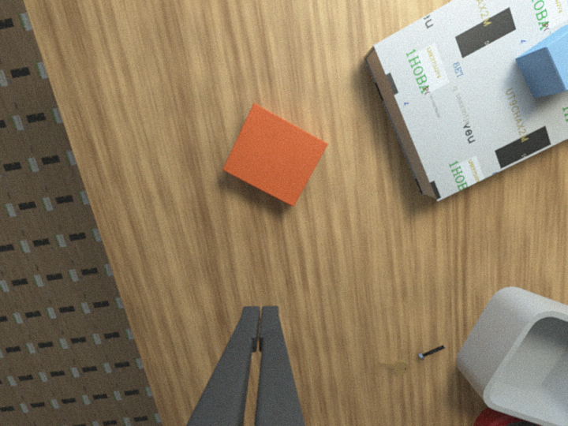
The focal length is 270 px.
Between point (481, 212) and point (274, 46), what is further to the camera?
point (481, 212)

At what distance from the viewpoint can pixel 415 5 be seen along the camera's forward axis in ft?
0.87

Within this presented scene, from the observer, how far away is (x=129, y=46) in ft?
0.90

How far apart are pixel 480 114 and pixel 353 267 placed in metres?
0.20

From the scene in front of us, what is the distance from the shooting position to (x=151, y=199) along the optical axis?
1.017 ft

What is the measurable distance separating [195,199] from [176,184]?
2.6 cm

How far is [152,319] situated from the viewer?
34.4cm

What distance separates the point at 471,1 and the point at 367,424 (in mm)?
494

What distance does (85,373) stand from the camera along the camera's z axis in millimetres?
1364

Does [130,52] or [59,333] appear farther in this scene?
[59,333]

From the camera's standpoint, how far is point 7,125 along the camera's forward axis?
1.10 metres

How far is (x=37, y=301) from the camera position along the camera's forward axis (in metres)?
1.28

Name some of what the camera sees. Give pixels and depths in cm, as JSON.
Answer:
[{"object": "block", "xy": [547, 65], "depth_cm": 22.2}, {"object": "bin", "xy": [531, 365], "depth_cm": 35.1}, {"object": "box", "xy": [274, 155], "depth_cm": 27.3}, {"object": "book", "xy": [468, 90], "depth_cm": 25.0}, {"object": "bolt", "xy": [431, 352], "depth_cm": 34.5}]

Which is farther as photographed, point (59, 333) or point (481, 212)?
point (59, 333)

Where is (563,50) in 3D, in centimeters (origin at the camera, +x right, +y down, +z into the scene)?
(21.8, -12.7, 21.5)

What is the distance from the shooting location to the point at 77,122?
292mm

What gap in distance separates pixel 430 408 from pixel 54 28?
2.044 feet

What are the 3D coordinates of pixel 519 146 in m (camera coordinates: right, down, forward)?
(0.223, -0.063, 0.261)
